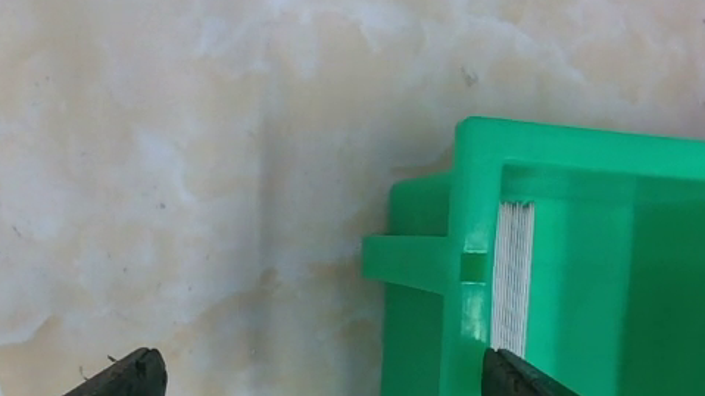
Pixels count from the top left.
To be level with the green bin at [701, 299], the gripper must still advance 2.0 inches.
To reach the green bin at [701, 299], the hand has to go right.
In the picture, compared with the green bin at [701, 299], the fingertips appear lower.
